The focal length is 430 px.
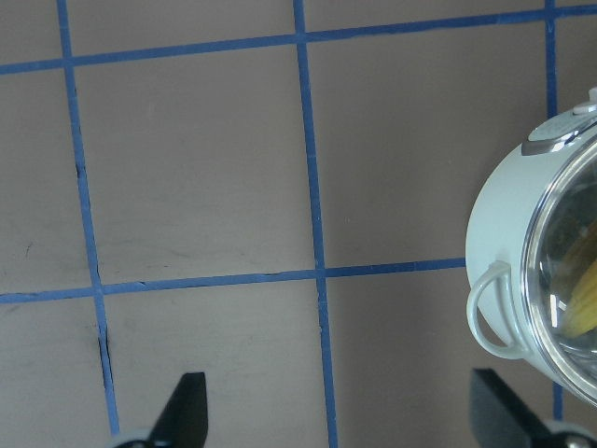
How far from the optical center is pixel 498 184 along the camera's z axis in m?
0.379

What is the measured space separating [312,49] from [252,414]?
0.391 metres

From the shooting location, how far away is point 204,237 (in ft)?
1.490

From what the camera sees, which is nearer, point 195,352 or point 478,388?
point 478,388

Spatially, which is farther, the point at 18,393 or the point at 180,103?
the point at 18,393

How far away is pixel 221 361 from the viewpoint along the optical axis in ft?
1.530

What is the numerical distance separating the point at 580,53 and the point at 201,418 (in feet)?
1.561

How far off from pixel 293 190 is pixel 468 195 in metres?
0.179

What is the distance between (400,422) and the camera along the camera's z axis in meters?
0.465

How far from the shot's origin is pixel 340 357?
1.512 feet

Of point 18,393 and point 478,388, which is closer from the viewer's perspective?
point 478,388

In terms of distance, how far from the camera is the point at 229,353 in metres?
0.465

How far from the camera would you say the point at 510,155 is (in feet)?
1.274

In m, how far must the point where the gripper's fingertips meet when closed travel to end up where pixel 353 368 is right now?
0.319

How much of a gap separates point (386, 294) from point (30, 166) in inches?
15.71

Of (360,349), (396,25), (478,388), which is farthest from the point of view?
(360,349)

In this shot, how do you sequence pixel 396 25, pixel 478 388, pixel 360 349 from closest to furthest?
1. pixel 478 388
2. pixel 396 25
3. pixel 360 349

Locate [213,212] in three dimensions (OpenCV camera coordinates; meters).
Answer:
(-0.094, -0.011, 0.451)

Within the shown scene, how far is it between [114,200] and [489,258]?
14.58 inches

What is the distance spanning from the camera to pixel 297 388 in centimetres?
46.6

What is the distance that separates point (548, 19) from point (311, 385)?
1.451 ft

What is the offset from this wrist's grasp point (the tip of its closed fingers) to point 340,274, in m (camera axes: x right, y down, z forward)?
(0.028, -0.004, 0.292)

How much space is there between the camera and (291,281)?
1.493 feet

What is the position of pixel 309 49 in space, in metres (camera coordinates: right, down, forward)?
(0.007, -0.173, 0.432)

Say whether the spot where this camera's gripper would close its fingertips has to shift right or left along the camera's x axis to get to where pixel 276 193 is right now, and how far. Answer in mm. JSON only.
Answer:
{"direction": "left", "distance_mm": 39}

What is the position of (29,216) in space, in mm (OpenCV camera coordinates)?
(-292, -8, 460)

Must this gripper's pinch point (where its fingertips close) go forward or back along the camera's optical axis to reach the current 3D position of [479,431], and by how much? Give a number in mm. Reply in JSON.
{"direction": "back", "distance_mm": 24}
